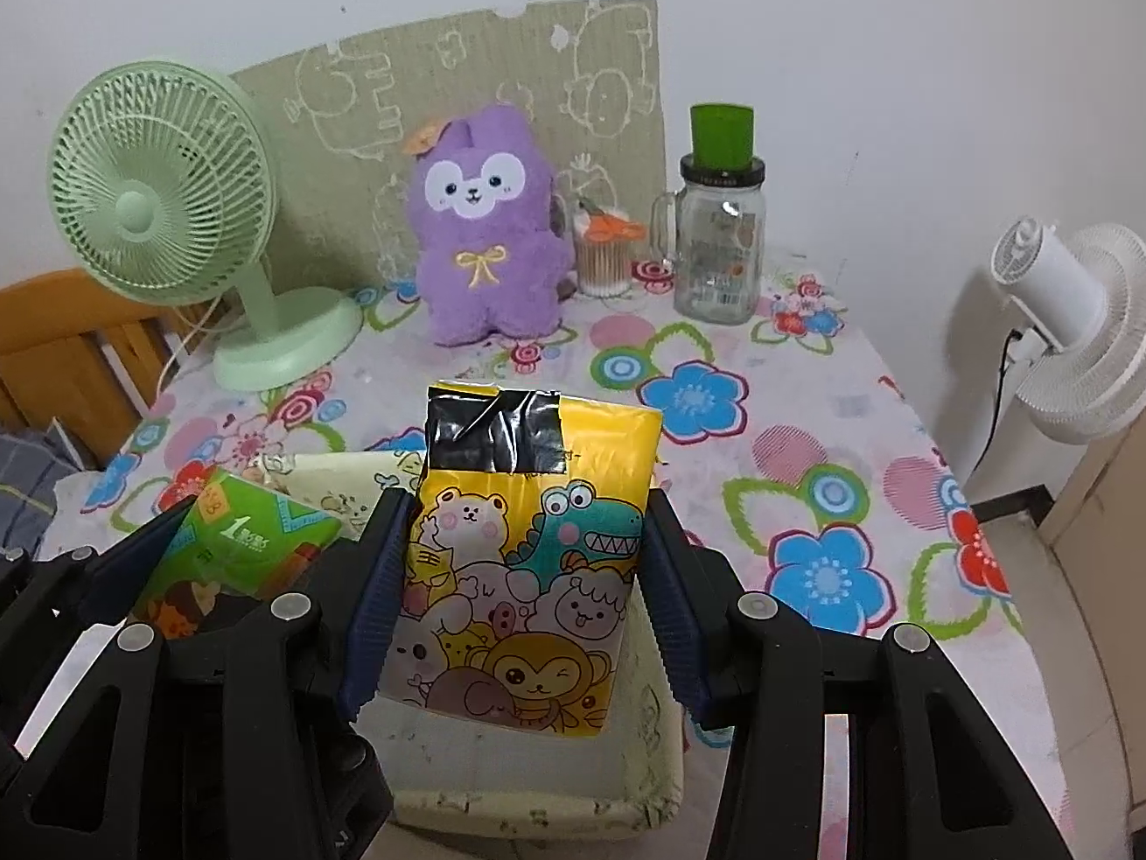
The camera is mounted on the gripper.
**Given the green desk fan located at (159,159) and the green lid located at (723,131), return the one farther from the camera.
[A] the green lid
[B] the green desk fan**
[A]

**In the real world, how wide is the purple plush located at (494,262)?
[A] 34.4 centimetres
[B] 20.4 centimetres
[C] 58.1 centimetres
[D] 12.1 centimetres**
[D]

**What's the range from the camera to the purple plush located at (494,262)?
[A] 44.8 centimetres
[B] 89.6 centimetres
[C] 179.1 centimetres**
[A]

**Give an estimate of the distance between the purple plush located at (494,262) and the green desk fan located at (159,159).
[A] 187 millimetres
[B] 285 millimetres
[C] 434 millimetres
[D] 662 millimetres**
[B]

